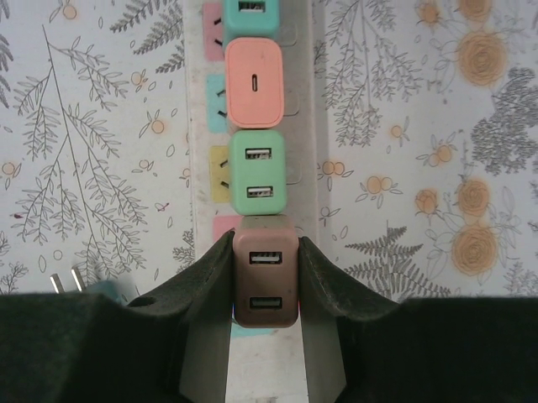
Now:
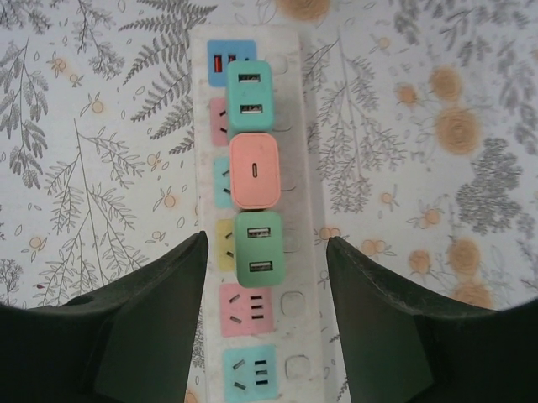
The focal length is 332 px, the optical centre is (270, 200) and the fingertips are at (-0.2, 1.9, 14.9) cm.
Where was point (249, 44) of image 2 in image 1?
out of view
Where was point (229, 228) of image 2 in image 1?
[224, 156]
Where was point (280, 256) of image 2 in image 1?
[281, 181]
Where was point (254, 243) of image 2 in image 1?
[252, 165]
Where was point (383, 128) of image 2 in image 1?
[399, 52]
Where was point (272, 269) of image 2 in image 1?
[272, 196]
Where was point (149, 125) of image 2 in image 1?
[132, 37]
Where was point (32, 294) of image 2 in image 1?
[10, 224]
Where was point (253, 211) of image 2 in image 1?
[252, 130]
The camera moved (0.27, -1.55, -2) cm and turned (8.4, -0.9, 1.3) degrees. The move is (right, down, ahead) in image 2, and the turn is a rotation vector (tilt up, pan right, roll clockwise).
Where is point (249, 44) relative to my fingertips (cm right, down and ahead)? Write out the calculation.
Same point in image 1: out of view, so can't triangulate
Depth by eye ≈ 23.3 cm
Right of the camera = (x - centre x) × depth / focal length = (249 - 270) × 23.3 / 332 = -1.5 cm
Down from the camera = (y - centre y) × depth / focal length = (44 - 200) × 23.3 / 332 = -10.9 cm
Offset = (right, down, depth) - fingertips = (-1.5, -10.9, 23.3) - (-0.2, 1.9, 14.9) = (-1.3, -12.8, 8.4) cm
Would closing now pinch that exact spot? no
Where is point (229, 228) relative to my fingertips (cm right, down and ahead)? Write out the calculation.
Same point in image 1: (224, 156)
Lens distortion: small
With the camera's turn undone = (224, 156) rotated by (-8.4, 0.9, -1.3) degrees = (229, 206)
Shift in y = 206 - 228 = -22 px
Pixels from centre = 206 - 200 = 6 px
Depth = (focal length × move down - pixels from centre × move ahead) / shift = (332 × (-1.55) - 6 × (-2)) / (-22) = (-514.6 - (-12)) / (-22) = -502.6 / (-22) = 22.8 cm
Right of the camera = (x - centre x) × depth / focal length = (229 - 270) × 22.8 / 332 = -2.8 cm
Down from the camera = (y - centre y) × depth / focal length = (228 - 200) × 22.8 / 332 = 1.9 cm
Offset = (right, down, depth) - fingertips = (-2.8, 1.9, 22.8) - (-0.2, 1.9, 14.9) = (-2.6, 0.0, 7.9) cm
Would closing now pinch that exact spot? no
